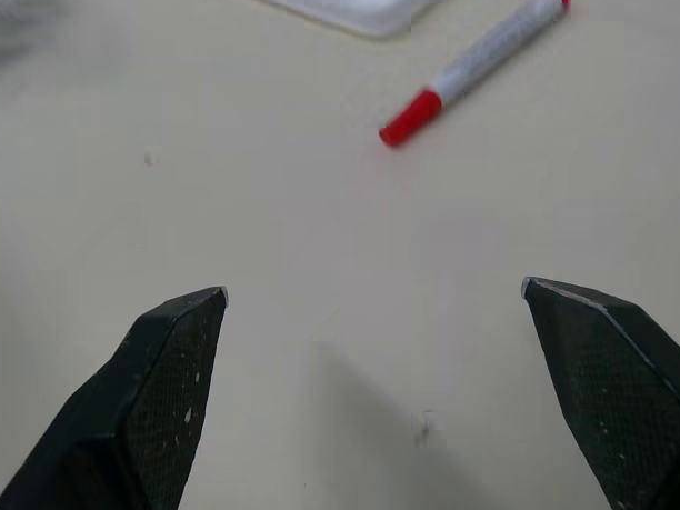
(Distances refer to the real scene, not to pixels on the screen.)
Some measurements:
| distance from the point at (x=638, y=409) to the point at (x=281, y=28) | 28.0 cm |
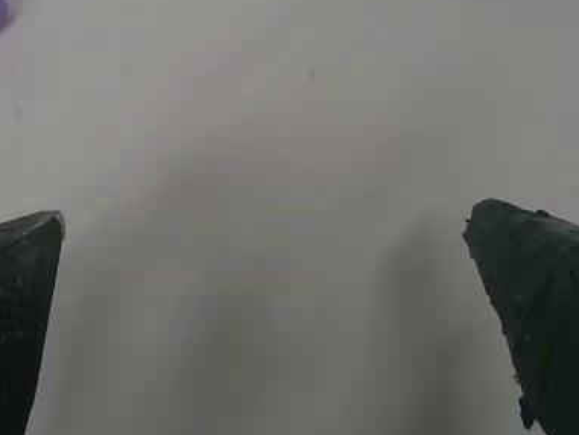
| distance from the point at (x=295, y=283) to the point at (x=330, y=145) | 3.4 cm |
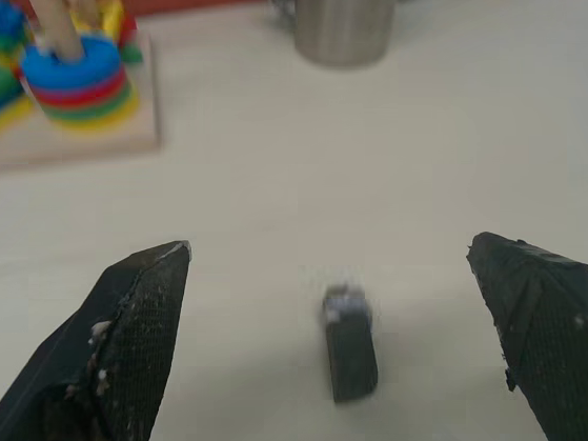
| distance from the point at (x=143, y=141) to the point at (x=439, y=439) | 22.8 cm |
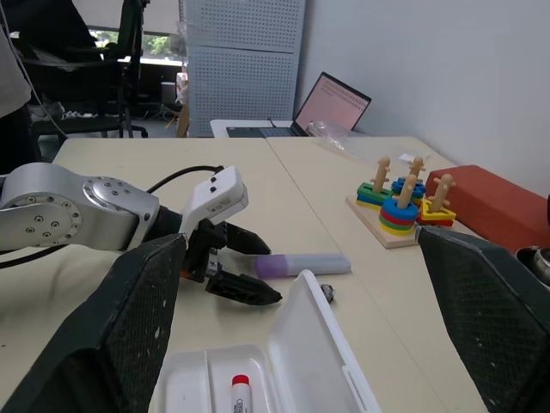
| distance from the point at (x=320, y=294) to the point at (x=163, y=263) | 17.2 cm |
